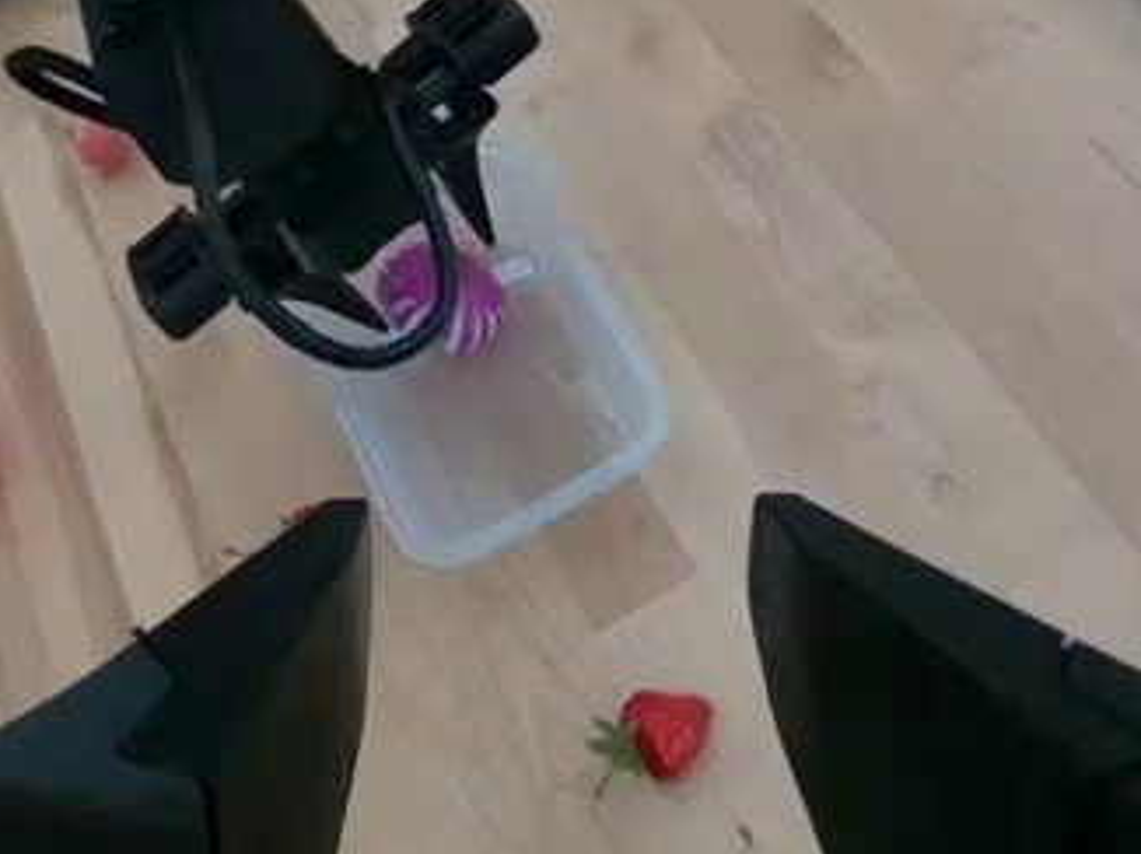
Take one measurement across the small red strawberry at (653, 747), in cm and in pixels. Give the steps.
True span ~ 3.2 cm
Endpoints: (645, 690), (658, 780)
Span in pixels = sqrt((658 - 645)**2 + (780 - 690)**2) = 91 px
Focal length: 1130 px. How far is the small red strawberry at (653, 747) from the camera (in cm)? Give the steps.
Depth = focal length * true span / span in pixels = 1130 * 3.2 / 91 = 39.7 cm
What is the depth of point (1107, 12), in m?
0.495
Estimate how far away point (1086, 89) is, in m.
0.484
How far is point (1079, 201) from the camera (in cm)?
46.6
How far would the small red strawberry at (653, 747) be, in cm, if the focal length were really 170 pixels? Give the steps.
Depth = focal length * true span / span in pixels = 170 * 3.2 / 91 = 6.0 cm
